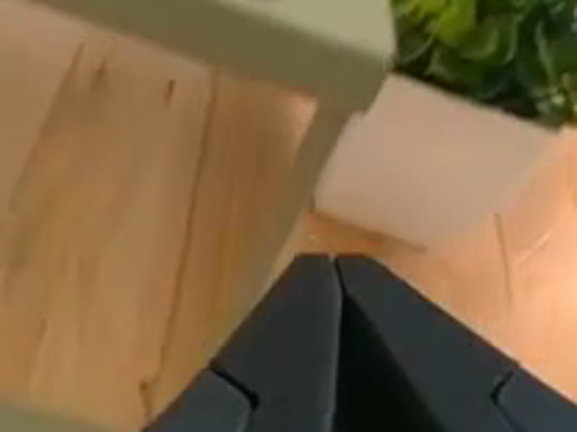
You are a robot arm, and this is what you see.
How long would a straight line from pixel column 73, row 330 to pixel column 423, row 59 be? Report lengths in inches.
Around 5.3 in
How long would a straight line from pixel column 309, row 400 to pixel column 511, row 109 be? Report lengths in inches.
Around 9.5 in
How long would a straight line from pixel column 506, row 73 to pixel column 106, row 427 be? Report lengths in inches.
Around 6.4 in
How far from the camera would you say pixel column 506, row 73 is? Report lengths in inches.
Around 11.3 in
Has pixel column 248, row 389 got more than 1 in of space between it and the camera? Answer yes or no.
Yes
